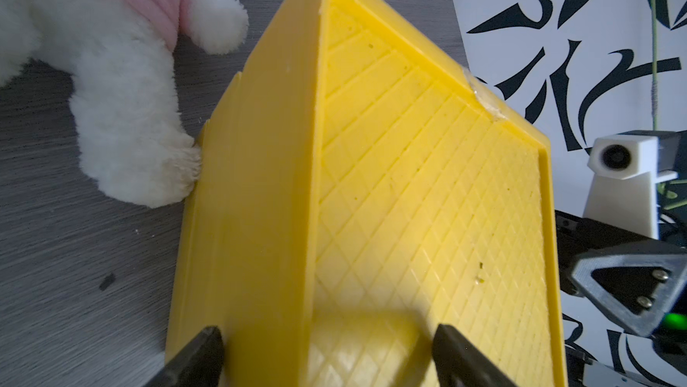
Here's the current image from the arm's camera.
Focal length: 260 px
- gripper advance to level with the white plush toy at (98, 24): 13.2 centimeters.
- left or right the white plush toy at (98, 24): Left.
- EE-frame vertical error the white plush toy at (98, 24): Up by 10.4 centimeters.
